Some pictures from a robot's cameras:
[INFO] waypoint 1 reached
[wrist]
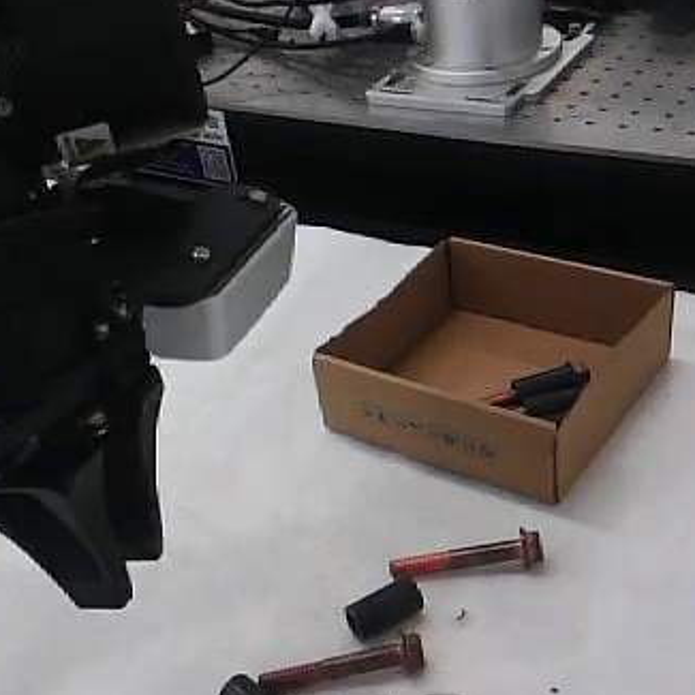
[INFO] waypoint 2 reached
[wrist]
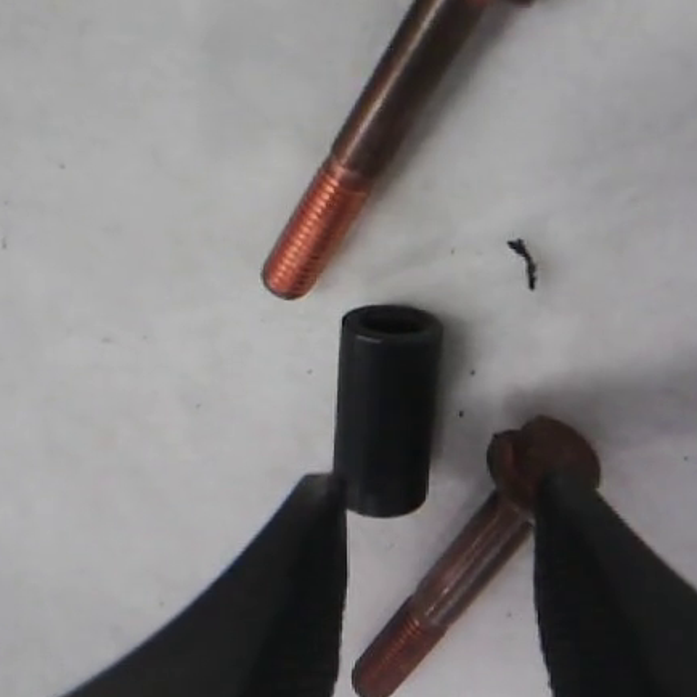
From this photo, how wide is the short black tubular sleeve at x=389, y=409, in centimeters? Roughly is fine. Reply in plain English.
Approximately 2 cm.

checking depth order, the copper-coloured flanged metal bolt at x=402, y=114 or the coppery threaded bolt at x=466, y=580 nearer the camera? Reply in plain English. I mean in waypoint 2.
Looks like the copper-coloured flanged metal bolt.

